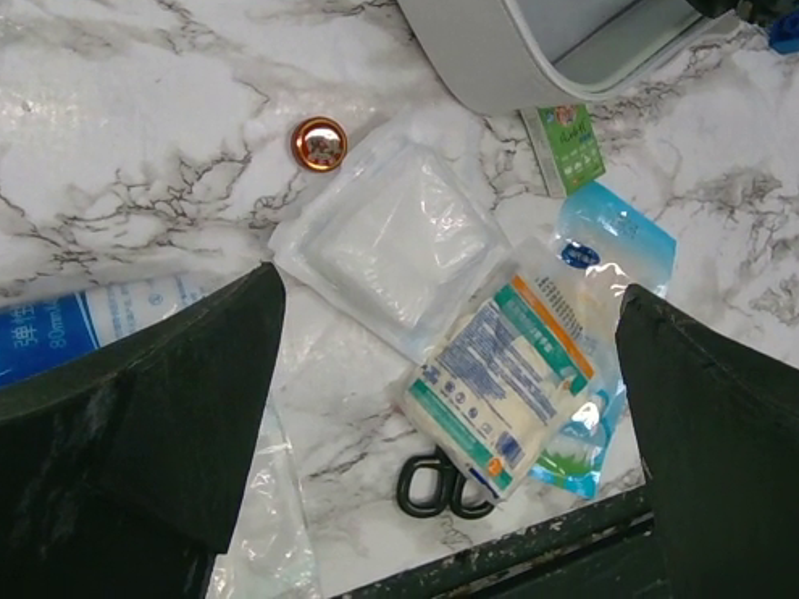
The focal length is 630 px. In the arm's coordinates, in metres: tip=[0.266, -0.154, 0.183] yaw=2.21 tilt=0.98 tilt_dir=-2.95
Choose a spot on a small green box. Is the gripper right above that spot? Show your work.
Small green box: pixel (568, 155)
Spot straight below the gripper: (255, 253)
Gap right in the image ≈ 0.171 m
Gap up in the image ≈ 0.049 m
Image right, in the arm's axes = (cos(yaw), sin(yaw)) = (cos(2.21), sin(2.21)) = (-0.597, 0.803)
Image up, in the arm's axes = (-sin(yaw), cos(yaw)) = (-0.803, -0.597)
Move = gap right · image right + gap up · image up = 0.171 · (-0.597, 0.803) + 0.049 · (-0.803, -0.597) = (-0.141, 0.108) m
Target = tip + move = (0.266, -0.154) + (-0.141, 0.108) = (0.125, -0.046) m
Length of the move = √((-0.141)² + 0.108²) = 0.178 m
Lined up (within 0.02 m)? 0.178 ≥ 0.02, so no
